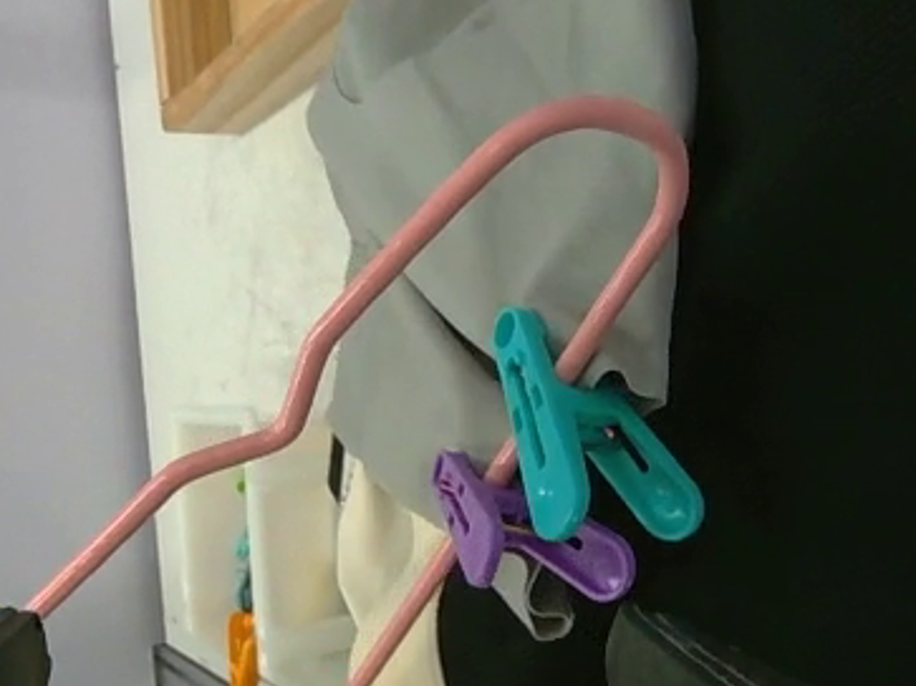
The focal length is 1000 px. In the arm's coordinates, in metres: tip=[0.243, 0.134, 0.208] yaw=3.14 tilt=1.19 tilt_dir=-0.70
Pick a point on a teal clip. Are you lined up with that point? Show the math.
Teal clip: at (566, 424)
Spot straight below the gripper: (570, 557)
Gap right in the picture: about 0.005 m
Gap up in the picture: about 0.025 m
Picture right, in the arm's axes = (cos(yaw), sin(yaw)) = (cos(3.14), sin(3.14)) = (-1.000, 0.002)
Picture up, in the arm's axes = (-sin(yaw), cos(yaw)) = (-0.002, -1.000)
Move = gap right * picture right + gap up * picture up = 0.005 * (-1.000, 0.002) + 0.025 * (-0.002, -1.000) = (-0.005, -0.025) m
Target = tip + move = (0.243, 0.134) + (-0.005, -0.025) = (0.238, 0.109) m
Length of the move = sqrt((-0.005)^2 + (-0.025)^2) = 0.025 m
Lined up (within 0.02 m)? 0.025 >= 0.02, so no
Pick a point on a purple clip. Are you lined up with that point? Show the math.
Purple clip: at (488, 518)
Spot straight below the gripper: (570, 557)
Gap right in the picture: about -0.011 m
Gap up in the picture: about 0.006 m
Picture right, in the arm's axes = (cos(yaw), sin(yaw)) = (cos(3.14), sin(3.14)) = (-1.000, 0.002)
Picture up, in the arm's axes = (-sin(yaw), cos(yaw)) = (-0.002, -1.000)
Move = gap right * picture right + gap up * picture up = -0.011 * (-1.000, 0.002) + 0.006 * (-0.002, -1.000) = (0.011, -0.006) m
Target = tip + move = (0.243, 0.134) + (0.011, -0.006) = (0.254, 0.128) m
Length of the move = sqrt(0.011^2 + (-0.006)^2) = 0.013 m
Lined up (within 0.02 m)? 0.013 < 0.02, so yes
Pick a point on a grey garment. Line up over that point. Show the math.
Grey garment: at (437, 8)
Spot straight below the gripper: (570, 557)
Gap right in the picture: about -0.124 m
Gap up in the picture: about 0.119 m
Picture right, in the arm's axes = (cos(yaw), sin(yaw)) = (cos(3.14), sin(3.14)) = (-1.000, 0.002)
Picture up, in the arm's axes = (-sin(yaw), cos(yaw)) = (-0.002, -1.000)
Move = gap right * picture right + gap up * picture up = -0.124 * (-1.000, 0.002) + 0.119 * (-0.002, -1.000) = (0.124, -0.119) m
Target = tip + move = (0.243, 0.134) + (0.124, -0.119) = (0.367, 0.015) m
Length of the move = sqrt(0.124^2 + (-0.119)^2) = 0.172 m
Lined up to begin with (within 0.02 m)? 0.172 >= 0.02, so no
